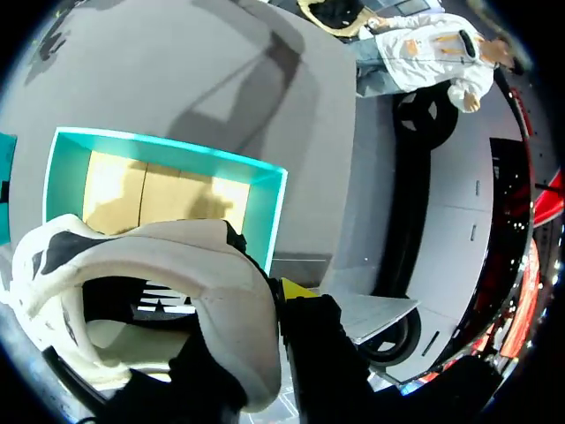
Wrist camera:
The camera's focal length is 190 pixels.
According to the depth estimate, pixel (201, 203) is 34.1 centimetres from the camera.
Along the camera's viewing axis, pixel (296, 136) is 42.1 centimetres out.
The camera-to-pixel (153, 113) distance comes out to 27.5 centimetres.
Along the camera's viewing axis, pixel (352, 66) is 49.2 centimetres out.
